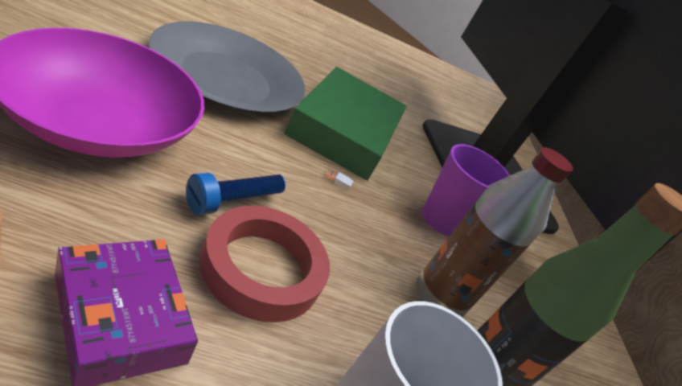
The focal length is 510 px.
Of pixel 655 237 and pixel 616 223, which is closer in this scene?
pixel 655 237

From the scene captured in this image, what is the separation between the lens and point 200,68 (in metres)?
0.651

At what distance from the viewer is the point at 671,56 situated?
0.528m

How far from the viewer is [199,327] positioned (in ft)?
1.257

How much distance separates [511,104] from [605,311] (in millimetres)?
406

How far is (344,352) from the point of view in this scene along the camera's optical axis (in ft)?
1.383

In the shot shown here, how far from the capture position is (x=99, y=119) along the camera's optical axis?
50.2cm

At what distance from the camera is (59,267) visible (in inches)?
13.70

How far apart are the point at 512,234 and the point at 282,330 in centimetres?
20.9

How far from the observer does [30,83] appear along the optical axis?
0.487m

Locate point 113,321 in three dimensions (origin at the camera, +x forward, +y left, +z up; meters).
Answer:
(0.326, 0.145, -0.082)

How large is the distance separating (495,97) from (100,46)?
2.543 ft

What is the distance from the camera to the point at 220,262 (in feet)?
1.333

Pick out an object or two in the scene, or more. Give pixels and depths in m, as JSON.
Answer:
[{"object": "box", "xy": [121, 311], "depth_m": 0.333}, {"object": "plate", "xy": [231, 66], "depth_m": 0.689}, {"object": "USB stick", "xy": [339, 179], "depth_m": 0.589}]

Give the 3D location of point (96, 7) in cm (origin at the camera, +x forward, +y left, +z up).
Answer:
(66.5, 31.9, 24.2)

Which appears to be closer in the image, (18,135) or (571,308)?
(571,308)

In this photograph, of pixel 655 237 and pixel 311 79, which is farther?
pixel 311 79

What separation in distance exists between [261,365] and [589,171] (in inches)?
17.16
